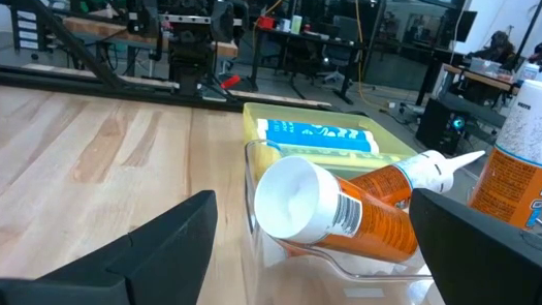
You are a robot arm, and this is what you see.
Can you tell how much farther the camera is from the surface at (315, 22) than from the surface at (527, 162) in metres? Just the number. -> 4.12
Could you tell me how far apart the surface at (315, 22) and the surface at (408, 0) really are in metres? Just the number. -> 1.45
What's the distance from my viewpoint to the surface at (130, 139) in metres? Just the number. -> 0.53
